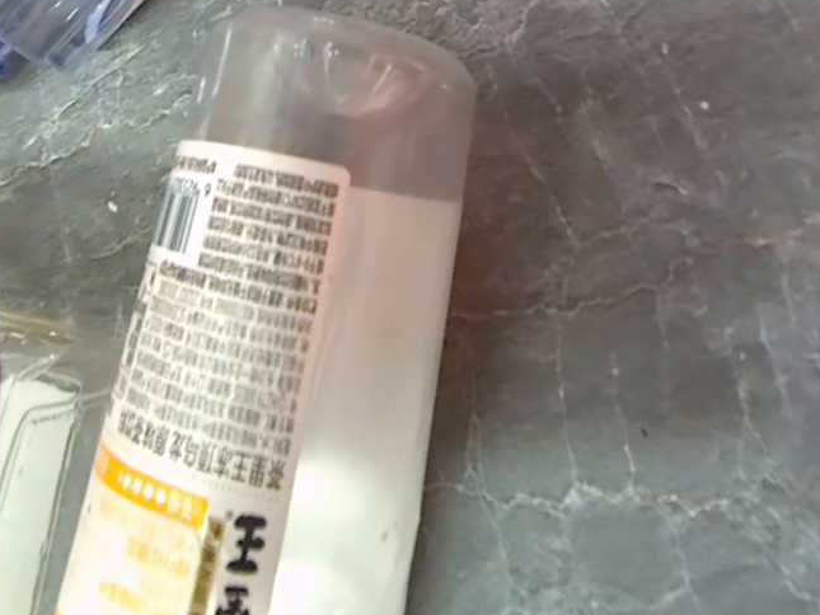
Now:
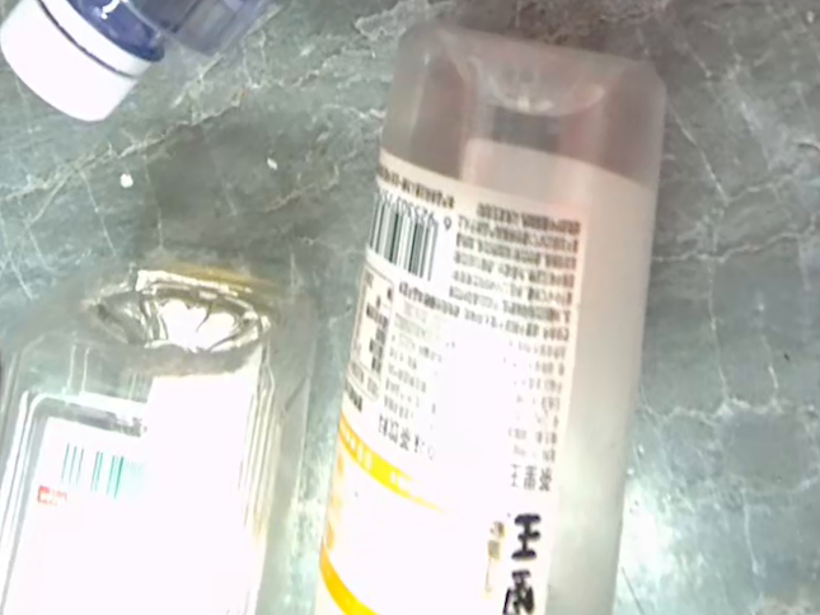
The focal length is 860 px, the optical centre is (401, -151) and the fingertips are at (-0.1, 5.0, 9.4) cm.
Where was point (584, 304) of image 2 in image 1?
[340, 277]
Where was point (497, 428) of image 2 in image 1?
[229, 411]
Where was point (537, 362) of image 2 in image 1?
[276, 335]
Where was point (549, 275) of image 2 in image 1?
[300, 238]
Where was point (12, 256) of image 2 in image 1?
out of view
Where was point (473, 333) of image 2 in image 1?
[216, 304]
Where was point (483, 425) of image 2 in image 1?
[215, 407]
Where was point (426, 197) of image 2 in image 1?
[195, 168]
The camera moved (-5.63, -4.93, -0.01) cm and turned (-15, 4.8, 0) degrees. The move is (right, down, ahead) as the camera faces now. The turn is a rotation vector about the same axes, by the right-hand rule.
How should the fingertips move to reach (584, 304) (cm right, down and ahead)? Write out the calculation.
In image 1: (340, 277)
Lens distortion: small
Corrected for the turn = (340, 277) rotated by (15, -4.8, 0) degrees = (275, 26)
Disparity in x = 275 - 584 = -309 px
Pixels from centre = 275 - 401 = -126 px
Depth = (focal length * move right - pixels from centre * move ahead) / disparity = (860 * (-5.63) - (-126) * (-0.01)) / (-309) = (-4841.8 - 1.26) / (-309) = -4843.06 / (-309) = 15.7 cm
Right of the camera ~ 3.3 cm
Down from the camera ~ 7.8 cm
Offset = (right, down, depth) - fingertips = (3.3, 7.8, 15.7) - (-0.1, 5.0, 9.4) = (3.4, 2.8, 6.3) cm
Between the fingers? no
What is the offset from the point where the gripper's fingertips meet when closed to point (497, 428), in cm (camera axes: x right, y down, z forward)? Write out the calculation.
In image 1: (229, 411)
Lens distortion: small
Corrected for the turn = (229, 411) rotated by (15, -4.8, 0) degrees = (178, 138)
Disparity in x = 178 - 497 = -319 px
Pixels from centre = 178 - 401 = -223 px
Depth = (focal length * move right - pixels from centre * move ahead) / disparity = (860 * (-5.63) - (-223) * (-0.01)) / (-319) = (-4841.8 - 2.23) / (-319) = -4844.03 / (-319) = 15.2 cm
Right of the camera ~ 1.7 cm
Down from the camera ~ 9.6 cm
Offset = (right, down, depth) - fingertips = (1.7, 9.6, 15.2) - (-0.1, 5.0, 9.4) = (1.8, 4.6, 5.8) cm
Between the fingers? no
